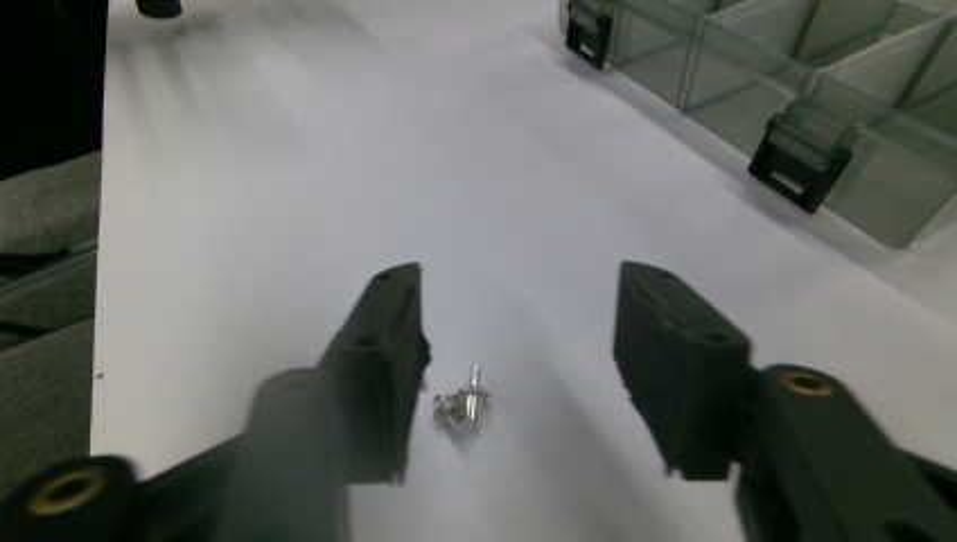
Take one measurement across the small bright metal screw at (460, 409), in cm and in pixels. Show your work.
Physical size ~ 1.6 cm
Edges: (439, 426), (484, 391)
Size in the image = sqrt((484 - 439)**2 + (426 - 391)**2) = 57 px
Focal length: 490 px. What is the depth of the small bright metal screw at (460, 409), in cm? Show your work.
Distance = focal length * physical size / size in the image = 490 * 1.6 / 57 = 13.8 cm
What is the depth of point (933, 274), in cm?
15.0
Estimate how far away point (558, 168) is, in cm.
19.9
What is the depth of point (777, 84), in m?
0.162
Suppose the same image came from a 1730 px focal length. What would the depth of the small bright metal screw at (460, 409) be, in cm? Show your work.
Distance = focal length * physical size / size in the image = 1730 * 1.6 / 57 = 48.6 cm
